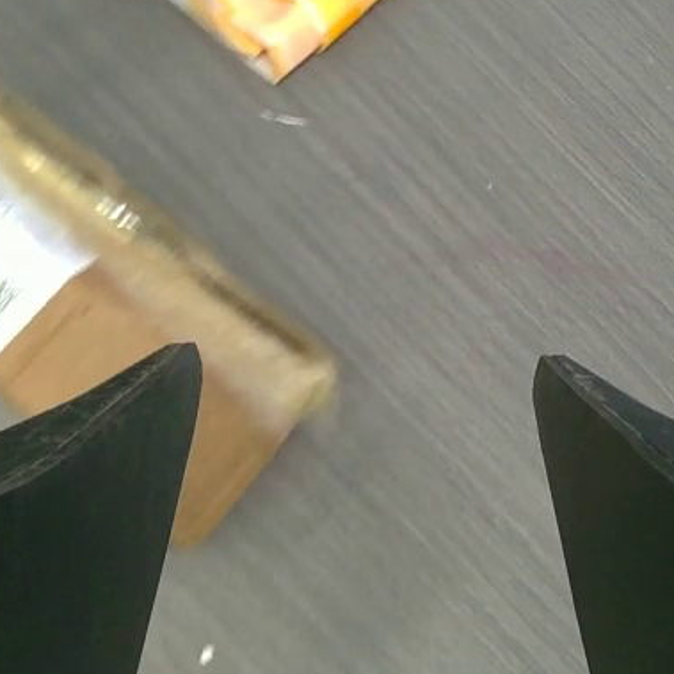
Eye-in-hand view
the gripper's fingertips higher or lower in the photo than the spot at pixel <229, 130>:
lower
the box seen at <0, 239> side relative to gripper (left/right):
left
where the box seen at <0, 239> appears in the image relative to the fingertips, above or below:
above
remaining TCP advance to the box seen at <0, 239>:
6.7cm
